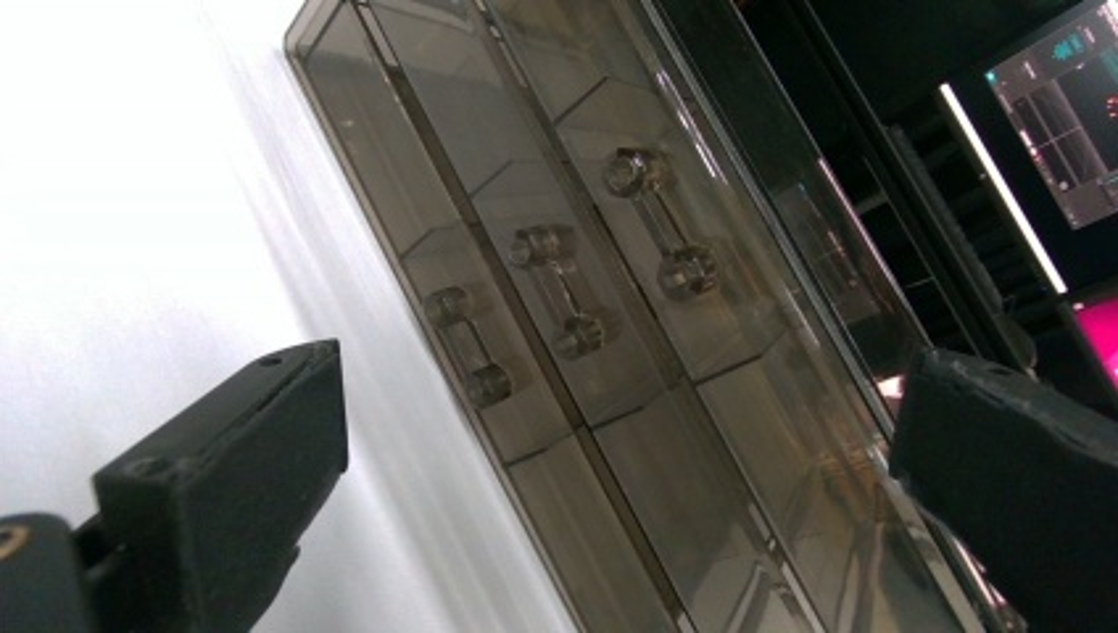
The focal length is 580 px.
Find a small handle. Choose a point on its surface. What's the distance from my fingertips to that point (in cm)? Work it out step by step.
Where the fingertips would meet: pixel (603, 349), depth ≈ 11.2 cm
Small handle: pixel (449, 304), depth ≈ 16.2 cm
Ahead = object depth - fingertip depth = 16.2 - 11.2 = 5.0 cm
Right of the fingertips ≈ -3.9 cm
Down from the fingertips ≈ -1.0 cm
Total distance = sqrt(ahead^2 + right^2 + down^2) = sqrt(5.0^2 + (-3.9)^2 + (-1.0)^2) = 6.4 cm
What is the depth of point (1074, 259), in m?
1.116
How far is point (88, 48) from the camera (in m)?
0.140
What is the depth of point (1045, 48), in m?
1.129
